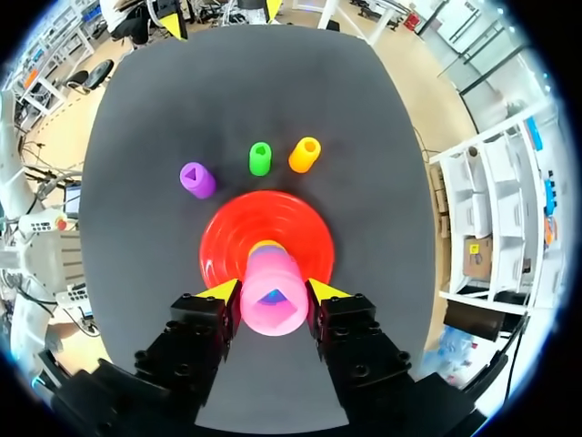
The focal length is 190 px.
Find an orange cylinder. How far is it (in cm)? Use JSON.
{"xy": [306, 152], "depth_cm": 21.1}
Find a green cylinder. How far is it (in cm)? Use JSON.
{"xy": [259, 155], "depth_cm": 20.4}
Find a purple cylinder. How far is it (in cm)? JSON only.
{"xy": [196, 179], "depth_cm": 19.3}
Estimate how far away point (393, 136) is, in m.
0.29
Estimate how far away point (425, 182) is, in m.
0.29
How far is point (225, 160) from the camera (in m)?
0.25
